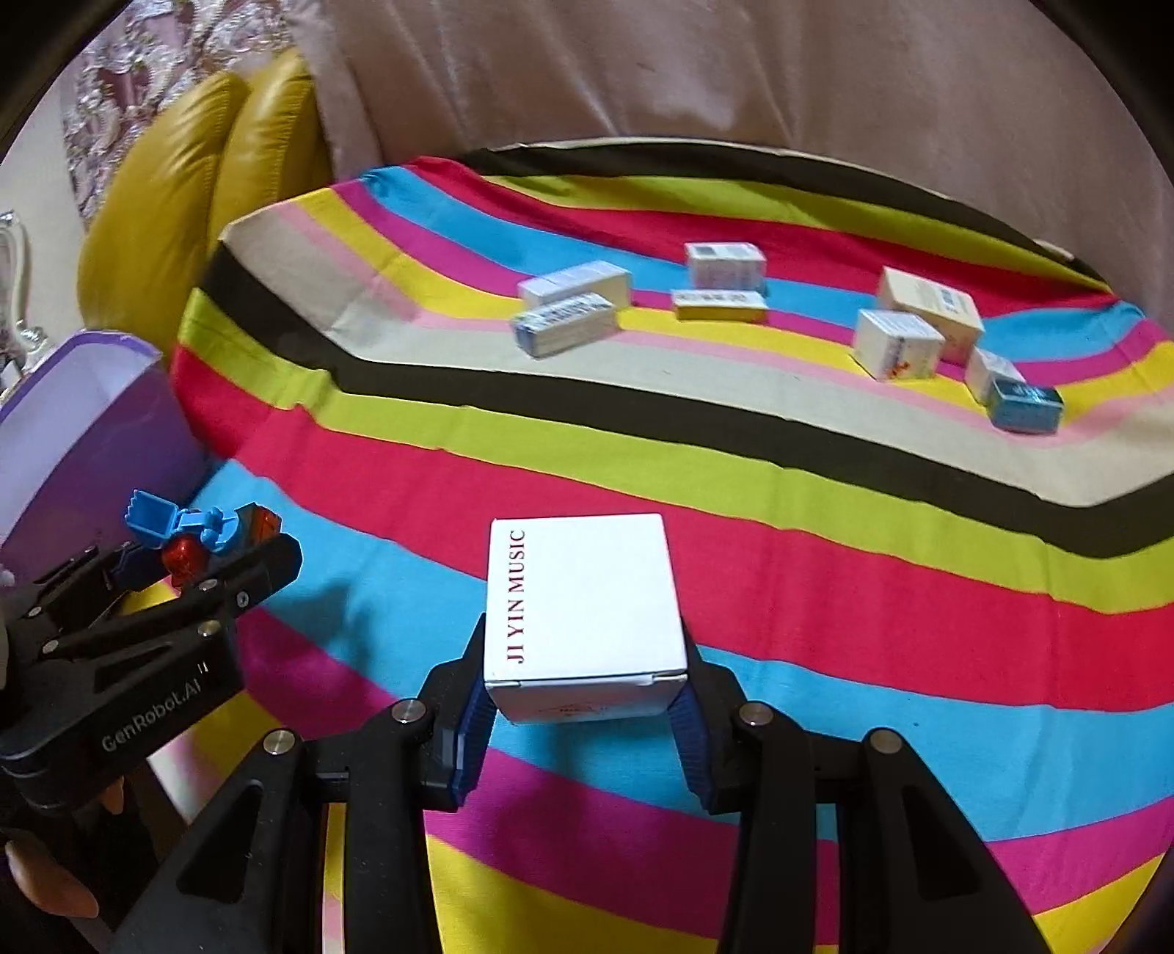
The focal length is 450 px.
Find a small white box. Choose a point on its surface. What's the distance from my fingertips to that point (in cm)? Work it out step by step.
Where the fingertips would meet: at (582, 630), depth ≈ 12.9 cm
Small white box: at (585, 637), depth ≈ 8.8 cm
Forward = object depth - fingertip depth = 8.8 - 12.9 = -4.1 cm
Right of the fingertips ≈ 0.0 cm
Down from the fingertips ≈ -1.0 cm
Distance = √(forward² + right² + down²) = √((-4.1)² + 0.0² + (-1.0)²) = 4.2 cm
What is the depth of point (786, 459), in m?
0.23
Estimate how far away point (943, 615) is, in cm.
15.4
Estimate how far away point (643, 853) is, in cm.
11.6
